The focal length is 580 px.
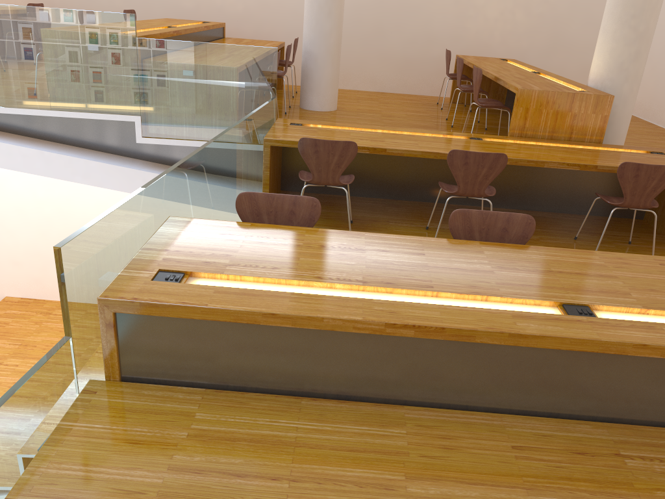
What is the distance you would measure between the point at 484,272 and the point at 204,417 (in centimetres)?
115

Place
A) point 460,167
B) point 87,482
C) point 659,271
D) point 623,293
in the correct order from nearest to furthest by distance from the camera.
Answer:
1. point 87,482
2. point 623,293
3. point 659,271
4. point 460,167

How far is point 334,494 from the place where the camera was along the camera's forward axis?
5.11 feet

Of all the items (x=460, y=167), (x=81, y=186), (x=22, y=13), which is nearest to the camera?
(x=460, y=167)

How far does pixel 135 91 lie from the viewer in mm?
4594

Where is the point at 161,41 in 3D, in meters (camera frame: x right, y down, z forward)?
(-1.32, -1.60, 4.45)

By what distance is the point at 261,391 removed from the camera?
1948mm

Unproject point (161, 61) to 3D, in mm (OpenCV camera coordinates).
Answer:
(-1339, -1471, 4506)

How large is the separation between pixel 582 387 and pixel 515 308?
328 mm

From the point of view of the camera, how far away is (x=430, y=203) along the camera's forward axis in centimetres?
487

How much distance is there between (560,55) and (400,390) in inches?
287

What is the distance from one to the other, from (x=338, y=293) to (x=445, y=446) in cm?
61

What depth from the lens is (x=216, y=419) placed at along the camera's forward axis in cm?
180

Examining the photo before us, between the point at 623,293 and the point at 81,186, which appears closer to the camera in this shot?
the point at 623,293

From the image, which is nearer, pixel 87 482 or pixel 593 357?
pixel 87 482

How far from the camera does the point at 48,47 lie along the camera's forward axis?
444 centimetres

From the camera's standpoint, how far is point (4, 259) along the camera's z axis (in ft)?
31.1

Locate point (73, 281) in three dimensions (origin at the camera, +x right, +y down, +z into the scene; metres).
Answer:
(-0.83, 0.10, 1.85)

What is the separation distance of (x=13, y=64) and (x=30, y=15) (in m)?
0.40

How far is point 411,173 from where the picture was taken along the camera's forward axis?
4.81 m

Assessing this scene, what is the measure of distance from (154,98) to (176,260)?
2.93m

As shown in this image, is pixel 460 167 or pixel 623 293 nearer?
pixel 623 293

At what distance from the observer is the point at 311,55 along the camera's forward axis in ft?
20.4
